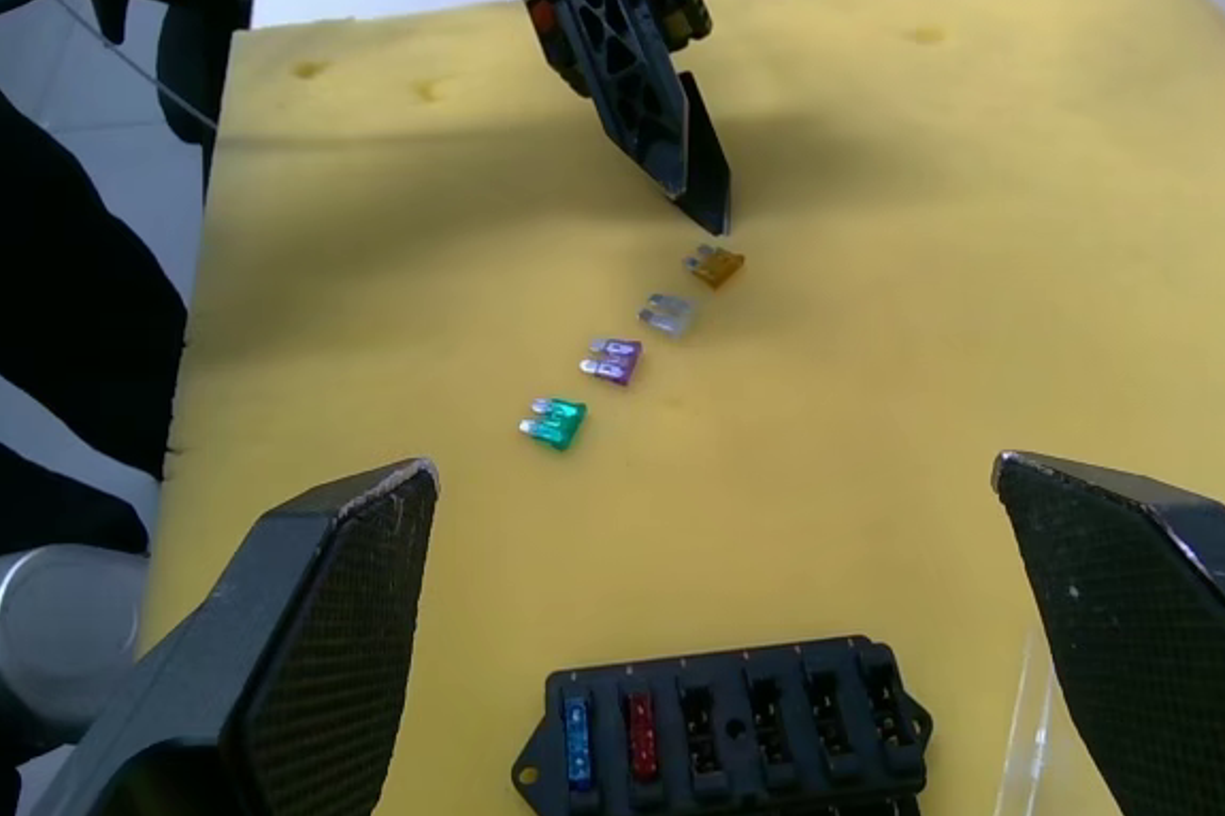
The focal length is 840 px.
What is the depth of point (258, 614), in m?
0.064
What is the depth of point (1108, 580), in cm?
8.1
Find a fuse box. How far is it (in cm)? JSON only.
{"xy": [729, 759], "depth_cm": 19.5}
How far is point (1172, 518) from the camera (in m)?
0.074
